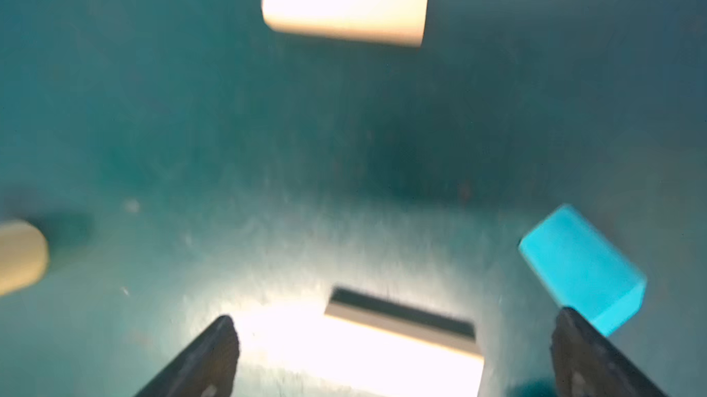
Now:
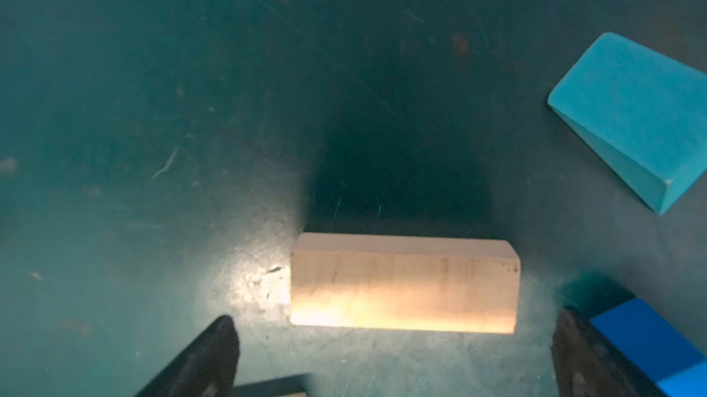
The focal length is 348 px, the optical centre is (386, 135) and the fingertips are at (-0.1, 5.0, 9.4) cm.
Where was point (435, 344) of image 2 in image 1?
out of view
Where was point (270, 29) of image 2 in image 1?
[339, 155]
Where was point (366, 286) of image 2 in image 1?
[372, 355]
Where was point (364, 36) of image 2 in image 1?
[401, 173]
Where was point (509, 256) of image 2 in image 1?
[477, 353]
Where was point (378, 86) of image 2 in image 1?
[404, 206]
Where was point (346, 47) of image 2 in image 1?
[387, 178]
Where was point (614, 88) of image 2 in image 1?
[563, 248]
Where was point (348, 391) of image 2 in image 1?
out of view
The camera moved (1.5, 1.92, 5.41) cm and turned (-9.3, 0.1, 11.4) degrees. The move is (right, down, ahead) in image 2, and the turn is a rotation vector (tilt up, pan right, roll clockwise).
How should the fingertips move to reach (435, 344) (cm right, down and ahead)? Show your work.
In image 1: out of view, so can't triangulate
Depth ≈ 13.1 cm
Right of the camera ≈ 1.9 cm
Down from the camera ≈ 7.4 cm
From the fingertips = (right, down, depth) - fingertips = (1.9, 7.4, 13.1) - (-0.1, 5.0, 9.4) = (2.0, 2.4, 3.7) cm
Between the fingers? no
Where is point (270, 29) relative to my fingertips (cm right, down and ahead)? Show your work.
In image 1: (339, 155)
Lens distortion: small, but non-square pixels can throw off triangulation
Depth ≈ 11.7 cm
Right of the camera ≈ -3.9 cm
Down from the camera ≈ -3.3 cm
From the fingertips = (right, down, depth) - fingertips = (-3.9, -3.3, 11.7) - (-0.1, 5.0, 9.4) = (-3.8, -8.3, 2.3) cm
Between the fingers? no
